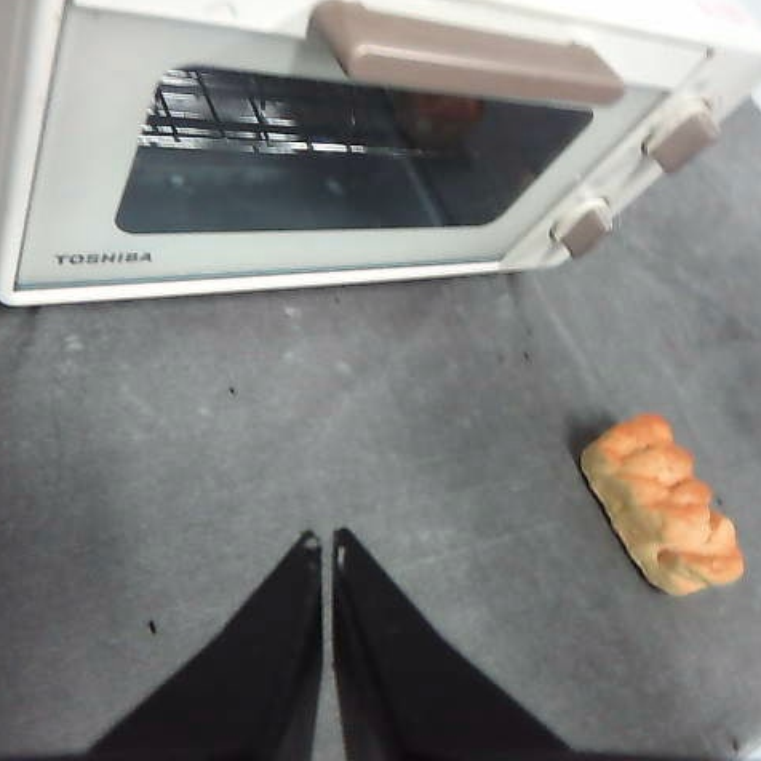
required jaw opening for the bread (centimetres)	6
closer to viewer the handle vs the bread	handle
